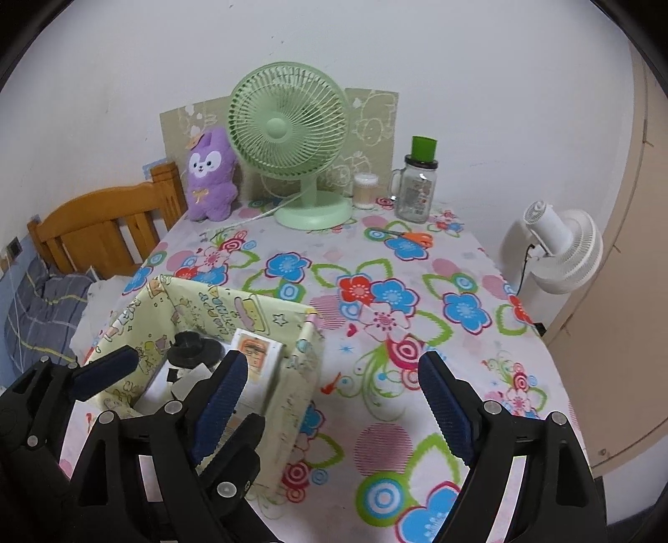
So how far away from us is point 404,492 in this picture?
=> roughly 17.1 cm
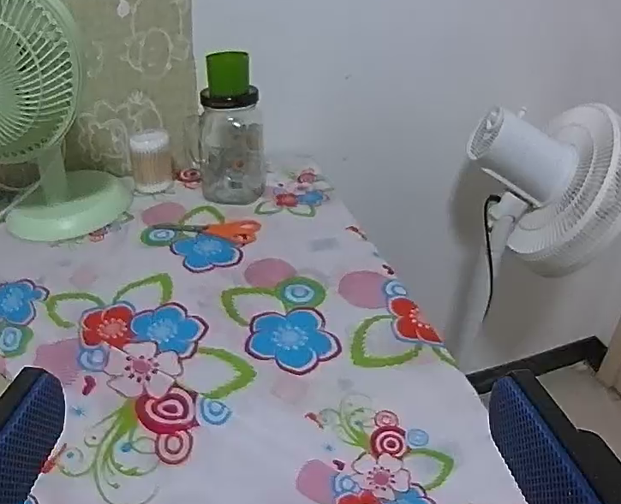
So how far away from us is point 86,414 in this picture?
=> roughly 36.5 cm
